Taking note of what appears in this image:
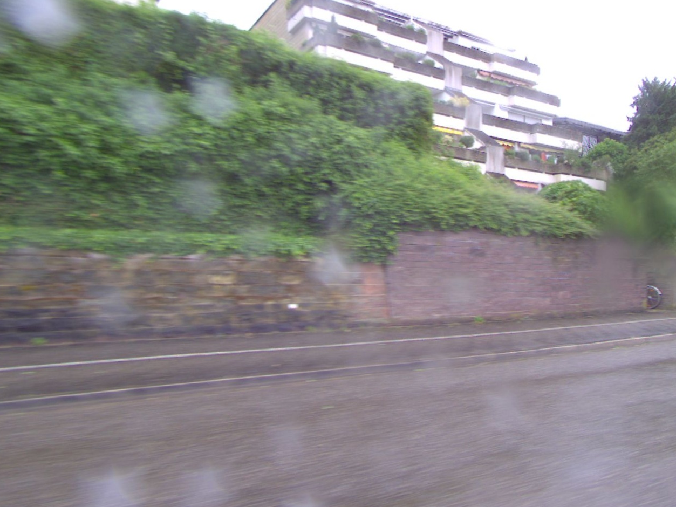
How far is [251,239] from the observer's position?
31.2 feet

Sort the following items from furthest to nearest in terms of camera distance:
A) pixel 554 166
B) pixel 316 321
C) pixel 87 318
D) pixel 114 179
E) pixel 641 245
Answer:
1. pixel 554 166
2. pixel 641 245
3. pixel 316 321
4. pixel 114 179
5. pixel 87 318

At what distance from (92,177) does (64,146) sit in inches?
25.2

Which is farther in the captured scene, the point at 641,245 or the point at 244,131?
the point at 641,245

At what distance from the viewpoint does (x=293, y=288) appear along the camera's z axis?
978 centimetres

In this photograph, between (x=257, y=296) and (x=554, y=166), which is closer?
(x=257, y=296)

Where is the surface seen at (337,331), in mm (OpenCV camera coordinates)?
(0, 1383, 9727)

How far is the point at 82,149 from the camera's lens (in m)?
8.71

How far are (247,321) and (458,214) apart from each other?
5056 millimetres

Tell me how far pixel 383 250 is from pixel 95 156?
536 cm

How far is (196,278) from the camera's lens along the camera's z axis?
9016 millimetres

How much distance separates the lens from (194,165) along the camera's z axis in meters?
9.69

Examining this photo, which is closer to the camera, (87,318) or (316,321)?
(87,318)

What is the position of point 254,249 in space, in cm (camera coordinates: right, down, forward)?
(-147, -6, 954)

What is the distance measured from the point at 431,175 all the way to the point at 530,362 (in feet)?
16.5

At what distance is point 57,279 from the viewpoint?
812 centimetres

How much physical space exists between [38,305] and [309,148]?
530 centimetres

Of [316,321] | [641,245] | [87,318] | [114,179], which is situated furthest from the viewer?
[641,245]

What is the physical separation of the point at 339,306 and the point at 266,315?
1452 millimetres

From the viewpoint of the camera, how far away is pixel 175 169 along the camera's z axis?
31.4ft

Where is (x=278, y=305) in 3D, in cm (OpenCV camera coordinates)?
(-107, 90, 963)

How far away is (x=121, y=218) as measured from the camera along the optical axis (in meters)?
9.15

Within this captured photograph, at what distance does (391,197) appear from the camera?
1058 cm
